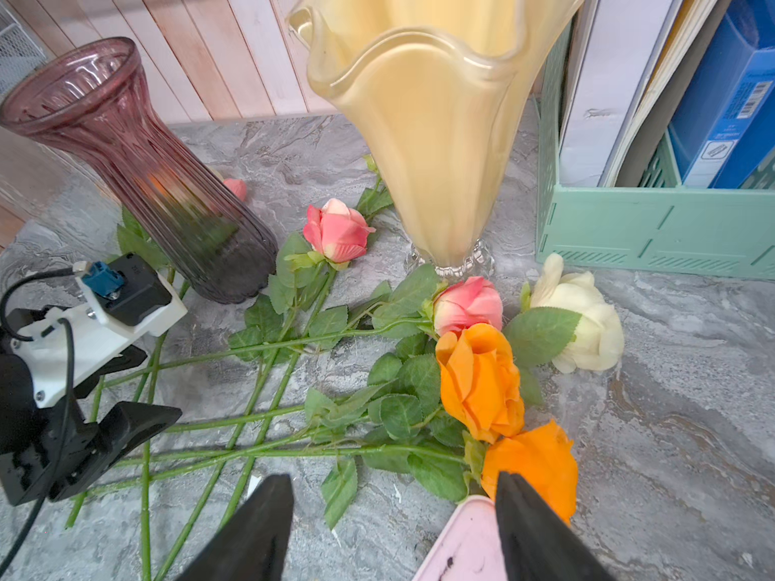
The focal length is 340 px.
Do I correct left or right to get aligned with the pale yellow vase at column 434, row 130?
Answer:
right
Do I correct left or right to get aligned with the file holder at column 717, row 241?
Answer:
right
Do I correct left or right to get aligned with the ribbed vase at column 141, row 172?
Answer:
left
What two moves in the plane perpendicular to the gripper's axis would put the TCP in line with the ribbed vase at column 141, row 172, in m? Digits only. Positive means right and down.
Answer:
(-0.201, -0.052)
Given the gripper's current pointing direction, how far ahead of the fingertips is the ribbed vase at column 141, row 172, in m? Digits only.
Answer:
0.212
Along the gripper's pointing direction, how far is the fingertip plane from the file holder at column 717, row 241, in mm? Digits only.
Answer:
196
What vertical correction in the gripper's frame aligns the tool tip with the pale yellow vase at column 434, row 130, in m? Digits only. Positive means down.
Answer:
-0.082
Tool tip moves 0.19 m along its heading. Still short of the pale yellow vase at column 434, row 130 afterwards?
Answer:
no
